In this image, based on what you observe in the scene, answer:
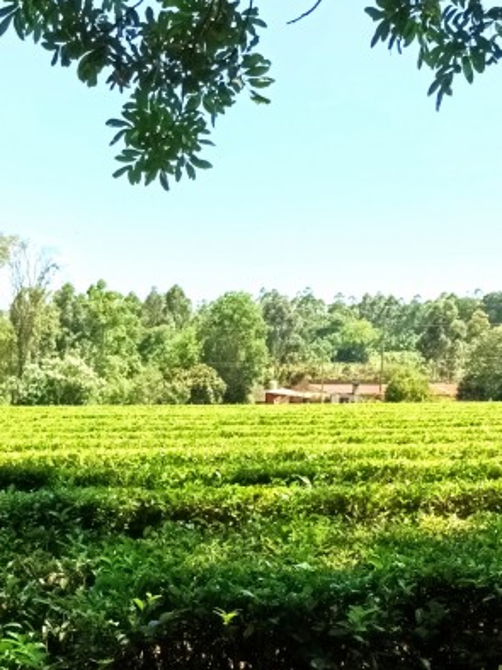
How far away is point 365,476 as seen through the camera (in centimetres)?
1223

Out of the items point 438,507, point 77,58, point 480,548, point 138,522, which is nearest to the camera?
point 77,58

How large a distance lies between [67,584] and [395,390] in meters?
51.4

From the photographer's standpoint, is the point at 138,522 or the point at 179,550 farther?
the point at 138,522

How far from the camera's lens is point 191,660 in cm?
337

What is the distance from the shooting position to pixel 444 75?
12.4 feet

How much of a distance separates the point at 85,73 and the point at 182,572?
2.22 metres

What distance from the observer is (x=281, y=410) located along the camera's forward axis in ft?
111

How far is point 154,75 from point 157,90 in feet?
0.19

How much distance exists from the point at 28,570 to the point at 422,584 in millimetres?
2073

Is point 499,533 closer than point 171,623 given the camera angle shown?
No

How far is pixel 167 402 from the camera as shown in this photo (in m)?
50.6

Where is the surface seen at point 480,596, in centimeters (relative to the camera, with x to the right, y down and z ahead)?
(106, 122, 377)

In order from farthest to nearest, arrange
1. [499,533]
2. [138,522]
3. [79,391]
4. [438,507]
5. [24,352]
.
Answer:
1. [24,352]
2. [79,391]
3. [438,507]
4. [138,522]
5. [499,533]

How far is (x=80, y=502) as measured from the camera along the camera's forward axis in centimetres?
713

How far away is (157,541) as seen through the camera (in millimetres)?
5180

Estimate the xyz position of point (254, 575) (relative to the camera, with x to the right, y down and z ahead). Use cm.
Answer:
(2, 116, 380)

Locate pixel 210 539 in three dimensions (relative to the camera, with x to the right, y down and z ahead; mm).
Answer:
(-271, 1374, 5295)

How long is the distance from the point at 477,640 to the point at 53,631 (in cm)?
192

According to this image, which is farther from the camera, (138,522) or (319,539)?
(138,522)

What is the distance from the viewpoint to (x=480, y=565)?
398 centimetres

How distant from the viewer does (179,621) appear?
133 inches

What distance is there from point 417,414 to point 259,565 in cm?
2846
